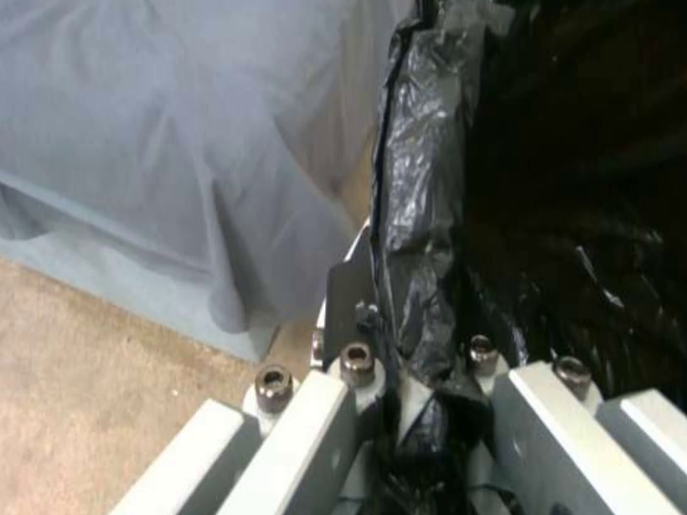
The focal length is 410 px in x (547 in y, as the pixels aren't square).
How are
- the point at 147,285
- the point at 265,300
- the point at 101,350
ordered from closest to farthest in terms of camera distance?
the point at 265,300 < the point at 147,285 < the point at 101,350

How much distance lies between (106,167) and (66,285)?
14.57 inches

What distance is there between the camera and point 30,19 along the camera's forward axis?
355mm

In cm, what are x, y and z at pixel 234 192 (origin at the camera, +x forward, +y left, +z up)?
(30.1, 8.0, 3.6)

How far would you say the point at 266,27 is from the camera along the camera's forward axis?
1.095 feet

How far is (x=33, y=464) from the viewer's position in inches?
18.68

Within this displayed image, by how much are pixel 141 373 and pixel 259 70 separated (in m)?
0.356

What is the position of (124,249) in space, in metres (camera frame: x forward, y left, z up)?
(0.393, 0.213, 0.005)

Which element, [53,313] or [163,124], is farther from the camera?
[53,313]

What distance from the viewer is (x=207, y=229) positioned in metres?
0.311

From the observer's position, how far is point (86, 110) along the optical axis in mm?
299

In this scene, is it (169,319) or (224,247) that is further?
(169,319)

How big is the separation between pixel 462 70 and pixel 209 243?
251 mm

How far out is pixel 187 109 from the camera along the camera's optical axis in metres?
0.291

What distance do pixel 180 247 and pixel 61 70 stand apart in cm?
13.5

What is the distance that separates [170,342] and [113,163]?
272 mm

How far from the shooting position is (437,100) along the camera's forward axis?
105 millimetres

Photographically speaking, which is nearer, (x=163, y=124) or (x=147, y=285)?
(x=163, y=124)

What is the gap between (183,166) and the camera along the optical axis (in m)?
0.294

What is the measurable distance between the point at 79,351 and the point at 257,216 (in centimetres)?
38.1

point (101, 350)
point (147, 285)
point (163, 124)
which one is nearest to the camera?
point (163, 124)

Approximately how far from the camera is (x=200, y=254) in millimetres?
338

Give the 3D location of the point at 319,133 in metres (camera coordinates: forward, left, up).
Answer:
(0.358, 0.020, 0.081)
